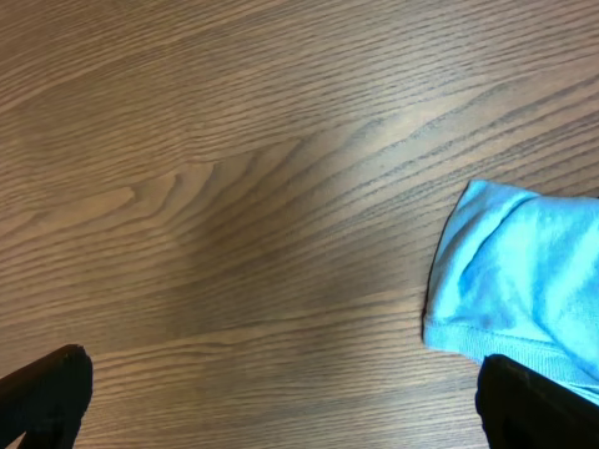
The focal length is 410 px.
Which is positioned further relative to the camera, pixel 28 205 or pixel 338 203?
pixel 28 205

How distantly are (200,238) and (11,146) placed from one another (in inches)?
6.52

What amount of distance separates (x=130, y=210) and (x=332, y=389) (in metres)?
0.20

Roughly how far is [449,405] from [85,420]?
0.29 m

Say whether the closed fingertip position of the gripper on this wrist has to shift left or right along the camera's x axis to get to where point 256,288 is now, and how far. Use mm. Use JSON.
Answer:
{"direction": "left", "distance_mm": 28}

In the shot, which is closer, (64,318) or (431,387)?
(431,387)

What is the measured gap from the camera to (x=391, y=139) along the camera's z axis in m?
0.27

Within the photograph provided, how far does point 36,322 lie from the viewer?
0.32 meters

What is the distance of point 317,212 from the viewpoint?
0.937ft

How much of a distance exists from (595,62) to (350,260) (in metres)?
0.20

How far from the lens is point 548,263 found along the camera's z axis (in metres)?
0.27

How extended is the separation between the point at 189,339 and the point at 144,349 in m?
0.04

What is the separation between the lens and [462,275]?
0.28m

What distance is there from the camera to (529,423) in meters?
0.08

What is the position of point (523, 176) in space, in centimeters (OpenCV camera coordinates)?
(14.6, -3.1, 26.8)

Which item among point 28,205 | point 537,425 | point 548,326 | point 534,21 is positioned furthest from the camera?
point 28,205

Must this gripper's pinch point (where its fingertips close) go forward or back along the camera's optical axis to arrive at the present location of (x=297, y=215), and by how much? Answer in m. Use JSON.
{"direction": "forward", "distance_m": 0.192}

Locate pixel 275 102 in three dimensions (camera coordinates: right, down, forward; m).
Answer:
(-0.017, -0.084, 0.279)

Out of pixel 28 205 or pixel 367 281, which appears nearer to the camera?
pixel 367 281

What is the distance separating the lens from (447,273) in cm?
28.0

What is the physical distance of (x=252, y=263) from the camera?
0.970 ft

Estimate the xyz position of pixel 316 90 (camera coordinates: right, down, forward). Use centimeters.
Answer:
(1.1, -9.1, 27.5)

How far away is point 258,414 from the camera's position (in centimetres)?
31.0

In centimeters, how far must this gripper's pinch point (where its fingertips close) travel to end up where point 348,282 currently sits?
19.9

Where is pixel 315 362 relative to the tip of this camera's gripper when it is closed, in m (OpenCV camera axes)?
(0.015, 0.068, 0.205)

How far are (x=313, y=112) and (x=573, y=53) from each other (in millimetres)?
165

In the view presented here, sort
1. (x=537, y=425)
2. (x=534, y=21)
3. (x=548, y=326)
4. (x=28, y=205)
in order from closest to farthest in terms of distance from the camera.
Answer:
(x=537, y=425)
(x=534, y=21)
(x=548, y=326)
(x=28, y=205)
